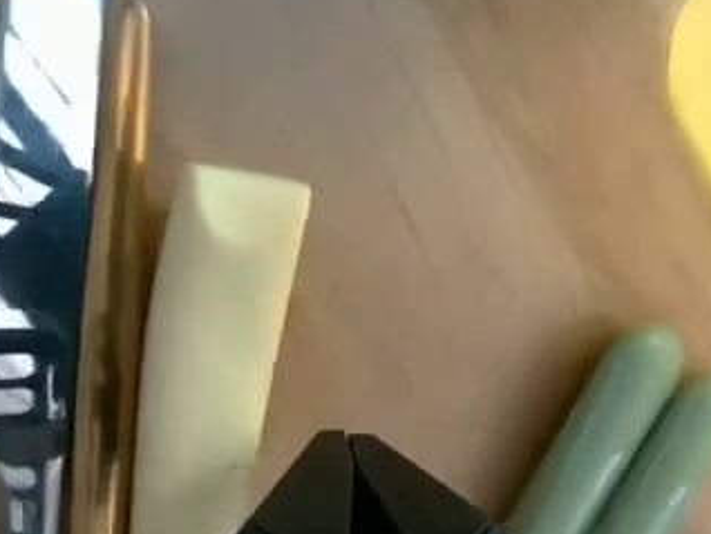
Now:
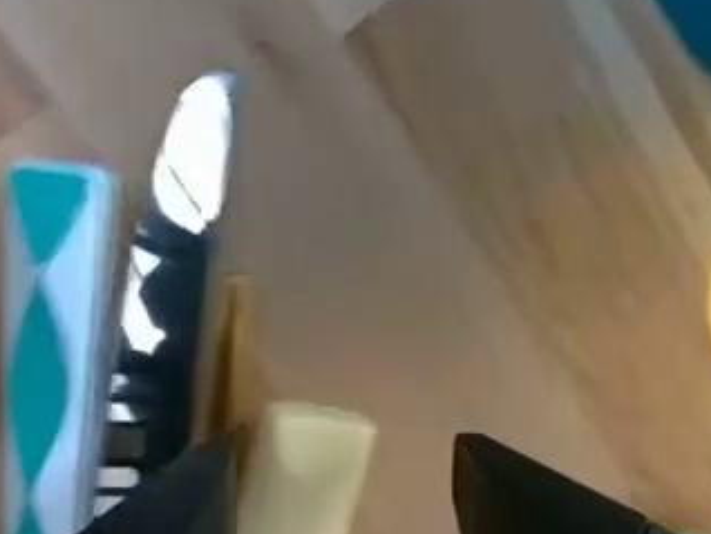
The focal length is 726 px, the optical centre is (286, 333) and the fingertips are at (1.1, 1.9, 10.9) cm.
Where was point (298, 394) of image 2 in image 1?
[217, 159]
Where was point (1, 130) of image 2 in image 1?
out of view
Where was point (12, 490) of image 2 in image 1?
out of view
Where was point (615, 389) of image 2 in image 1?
[571, 166]
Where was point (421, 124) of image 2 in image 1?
out of view
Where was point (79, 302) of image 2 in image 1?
out of view
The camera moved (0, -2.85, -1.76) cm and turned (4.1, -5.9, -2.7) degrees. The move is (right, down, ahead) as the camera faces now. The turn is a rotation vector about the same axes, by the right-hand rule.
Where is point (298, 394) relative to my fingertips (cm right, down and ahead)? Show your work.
Match in image 1: (217, 159)
Lens distortion: small
With the camera's turn undone = (217, 159) rotated by (-4.1, 5.9, 2.7) degrees = (299, 212)
Parallax in y = 212 - 394 = -182 px
Pixels from centre = 212 - 333 = -121 px
Depth = (focal length × move down - pixels from centre × move ahead) / parallax = (726 × (-2.85) - (-121) × (-1.76)) / (-182) = (-2069.1 - 212.96) / (-182) = -2282.06 / (-182) = 12.5 cm
Right of the camera = (x - centre x) × depth / focal length = (298 - 286) × 12.5 / 726 = 0.2 cm
Down from the camera = (y - centre y) × depth / focal length = (394 - 333) × 12.5 / 726 = 1.1 cm
From the fingertips = (right, down, depth) - fingertips = (0.2, 1.1, 12.5) - (1.1, 1.9, 10.9) = (-0.9, -0.8, 1.6) cm
Between the fingers? no
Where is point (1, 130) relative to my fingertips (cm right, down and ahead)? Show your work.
Match in image 1: out of view, so can't triangulate
Estimated depth ≈ 11.8 cm
Right of the camera = (x - centre x) × depth / focal length = (1 - 286) × 11.8 / 726 = -4.6 cm
Down from the camera = (y - centre y) × depth / focal length = (130 - 333) × 11.8 / 726 = -3.3 cm
From the fingertips = (right, down, depth) - fingertips = (-4.6, -3.3, 11.8) - (1.1, 1.9, 10.9) = (-5.7, -5.2, 0.9) cm
Between the fingers? no
